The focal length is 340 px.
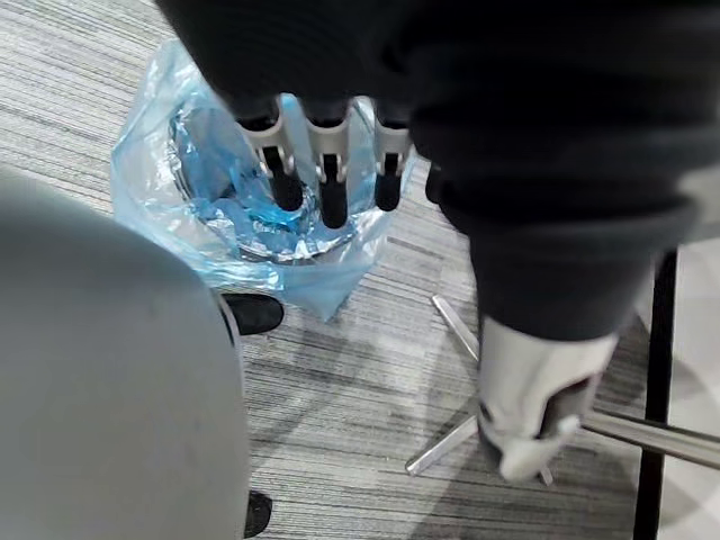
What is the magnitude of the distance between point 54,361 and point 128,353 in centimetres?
2.4

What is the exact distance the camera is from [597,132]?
44 mm

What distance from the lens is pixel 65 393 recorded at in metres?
0.091

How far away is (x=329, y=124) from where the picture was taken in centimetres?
13.2

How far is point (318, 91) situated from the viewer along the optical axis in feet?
0.239

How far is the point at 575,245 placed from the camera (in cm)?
5.1

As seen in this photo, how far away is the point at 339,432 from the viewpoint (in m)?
0.591

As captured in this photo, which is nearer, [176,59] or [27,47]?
[176,59]

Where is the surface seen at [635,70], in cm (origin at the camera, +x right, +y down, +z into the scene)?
(3.2, -2.6, 4.2)

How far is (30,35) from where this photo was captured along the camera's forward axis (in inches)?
19.30

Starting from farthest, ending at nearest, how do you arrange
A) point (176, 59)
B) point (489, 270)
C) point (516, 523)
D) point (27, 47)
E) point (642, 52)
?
point (516, 523) > point (27, 47) > point (176, 59) > point (489, 270) > point (642, 52)

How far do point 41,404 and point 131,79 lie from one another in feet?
2.088

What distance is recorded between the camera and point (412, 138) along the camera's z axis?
61 millimetres

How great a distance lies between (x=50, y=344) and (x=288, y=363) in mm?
499

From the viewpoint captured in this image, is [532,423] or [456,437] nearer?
[532,423]

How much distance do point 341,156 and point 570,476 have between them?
0.895 meters

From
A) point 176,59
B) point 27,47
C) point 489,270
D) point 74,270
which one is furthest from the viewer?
point 27,47

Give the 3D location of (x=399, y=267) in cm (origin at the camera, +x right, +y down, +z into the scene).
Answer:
(5.6, -2.4, 66.8)

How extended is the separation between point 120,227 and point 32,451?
0.108m

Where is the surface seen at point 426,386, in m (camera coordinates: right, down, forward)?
(0.108, 0.208, 0.661)

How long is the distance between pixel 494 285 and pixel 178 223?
0.305 m

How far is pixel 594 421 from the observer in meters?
0.516

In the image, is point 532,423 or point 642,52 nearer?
point 642,52
